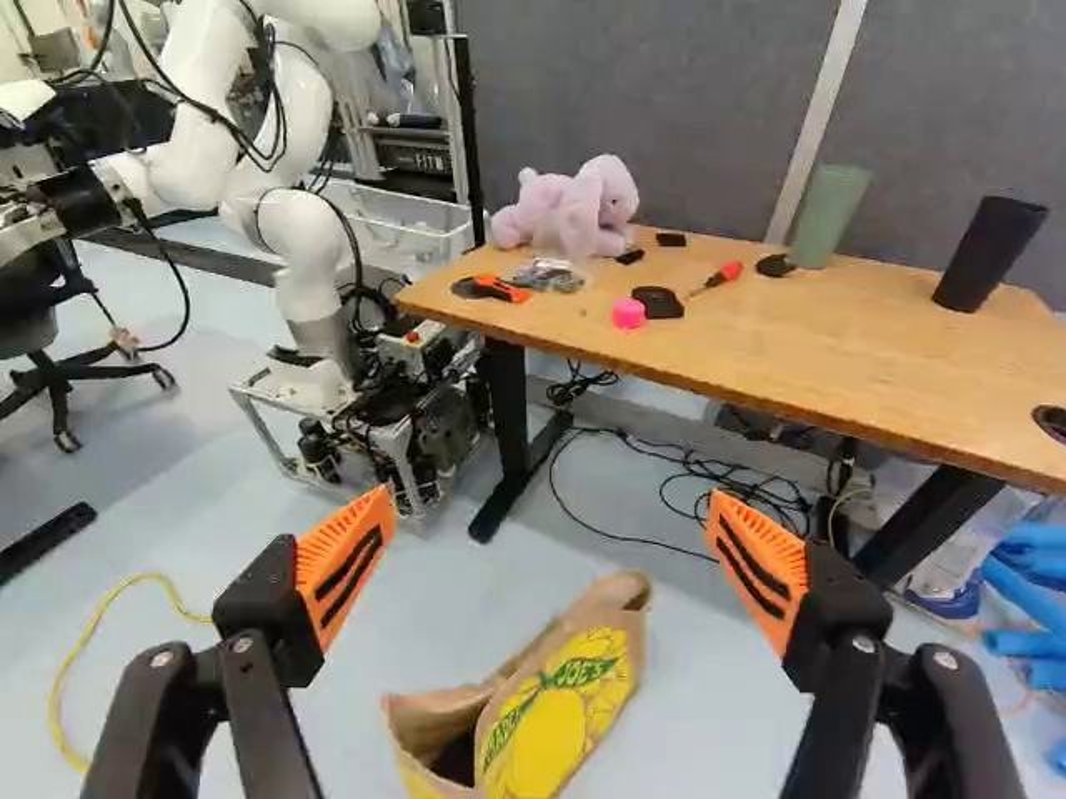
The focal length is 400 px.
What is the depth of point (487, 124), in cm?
104.7
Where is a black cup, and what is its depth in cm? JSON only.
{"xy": [986, 253], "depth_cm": 59.6}
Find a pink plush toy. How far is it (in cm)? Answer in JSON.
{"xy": [570, 207], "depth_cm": 73.5}
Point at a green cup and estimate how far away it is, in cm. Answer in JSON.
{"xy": [828, 218], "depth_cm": 71.5}
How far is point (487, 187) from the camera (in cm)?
113.8
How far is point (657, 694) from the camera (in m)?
0.85
